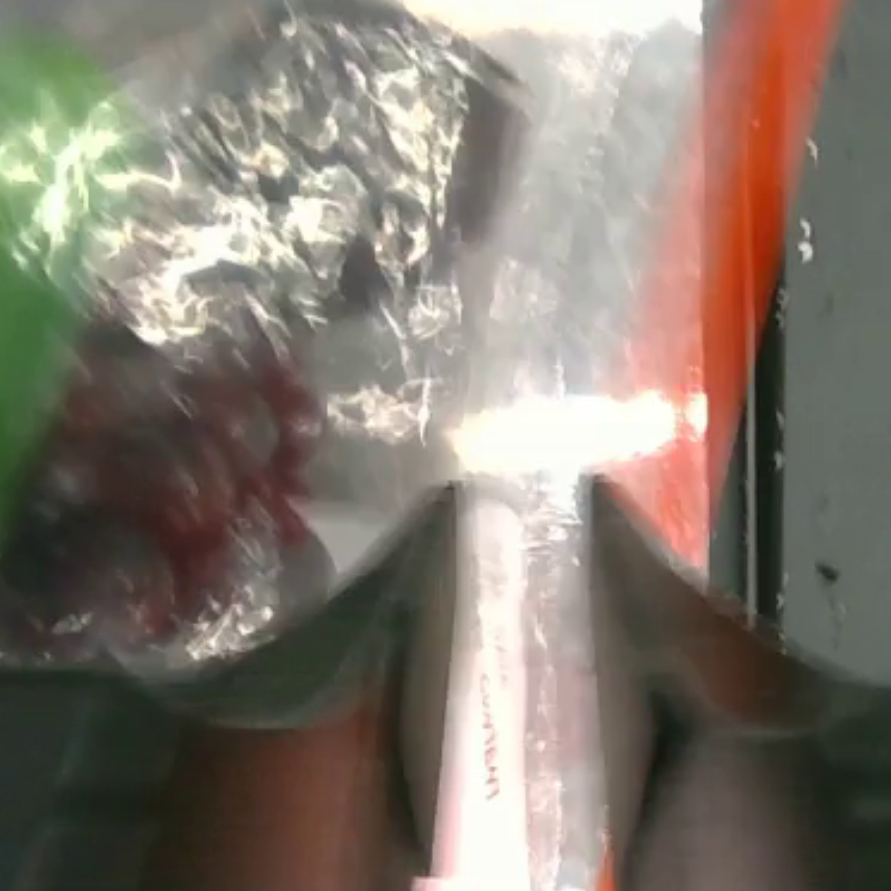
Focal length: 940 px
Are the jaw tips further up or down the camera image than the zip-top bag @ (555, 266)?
down
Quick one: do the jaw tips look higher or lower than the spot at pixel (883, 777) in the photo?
higher
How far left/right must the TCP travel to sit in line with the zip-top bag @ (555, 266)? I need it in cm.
right: 0.8
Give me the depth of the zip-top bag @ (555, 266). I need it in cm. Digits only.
23.4
